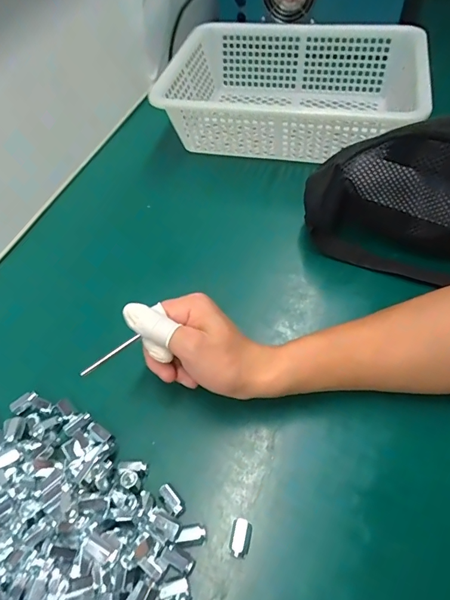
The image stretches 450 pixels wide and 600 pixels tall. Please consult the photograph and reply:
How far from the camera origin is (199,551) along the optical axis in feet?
0.889

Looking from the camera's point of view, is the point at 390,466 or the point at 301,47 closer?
the point at 390,466

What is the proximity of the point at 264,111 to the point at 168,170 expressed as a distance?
0.451 feet

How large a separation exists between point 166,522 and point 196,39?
0.589 m

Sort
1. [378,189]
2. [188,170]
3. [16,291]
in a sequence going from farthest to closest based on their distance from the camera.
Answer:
[188,170]
[16,291]
[378,189]

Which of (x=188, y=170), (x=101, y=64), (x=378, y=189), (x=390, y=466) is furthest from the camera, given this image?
(x=101, y=64)

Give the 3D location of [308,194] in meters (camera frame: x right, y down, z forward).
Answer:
(0.086, -0.109, 0.408)

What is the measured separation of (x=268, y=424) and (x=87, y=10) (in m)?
0.602

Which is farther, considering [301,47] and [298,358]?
[301,47]

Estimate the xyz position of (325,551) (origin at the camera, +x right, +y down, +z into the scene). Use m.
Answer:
(0.068, 0.170, 0.268)

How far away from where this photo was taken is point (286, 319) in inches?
14.82

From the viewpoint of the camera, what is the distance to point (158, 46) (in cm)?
58.3

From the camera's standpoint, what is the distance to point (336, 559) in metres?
0.265

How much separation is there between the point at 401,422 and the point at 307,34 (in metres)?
0.525

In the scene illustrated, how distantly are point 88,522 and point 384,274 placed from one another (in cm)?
33.3

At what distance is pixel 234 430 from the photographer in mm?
319

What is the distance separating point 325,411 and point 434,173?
0.228m

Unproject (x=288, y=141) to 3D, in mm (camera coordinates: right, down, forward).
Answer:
(77, -191, 480)

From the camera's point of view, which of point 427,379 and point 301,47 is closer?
point 427,379

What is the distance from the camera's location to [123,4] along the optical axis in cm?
54.8

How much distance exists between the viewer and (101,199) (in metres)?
0.484

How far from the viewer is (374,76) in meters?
0.566

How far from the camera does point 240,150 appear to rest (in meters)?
0.514
